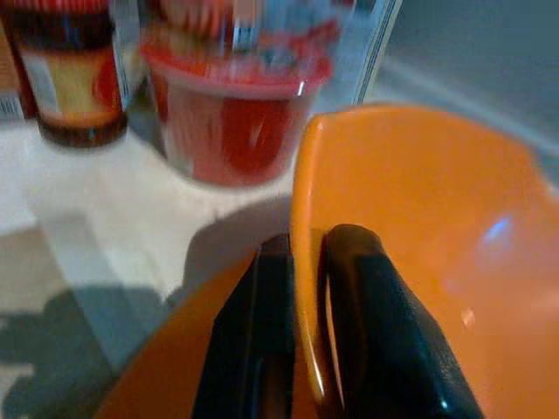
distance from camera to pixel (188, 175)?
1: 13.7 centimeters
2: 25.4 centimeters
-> 2
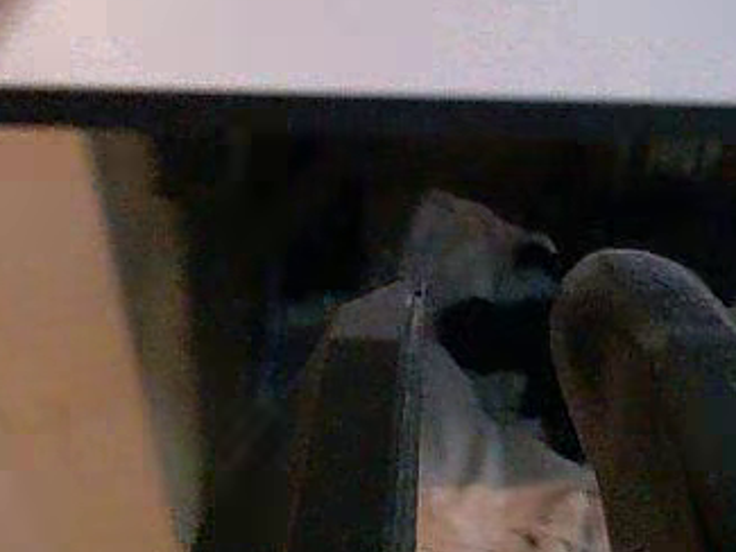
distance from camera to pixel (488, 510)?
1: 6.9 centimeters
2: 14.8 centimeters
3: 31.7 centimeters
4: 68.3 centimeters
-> 4
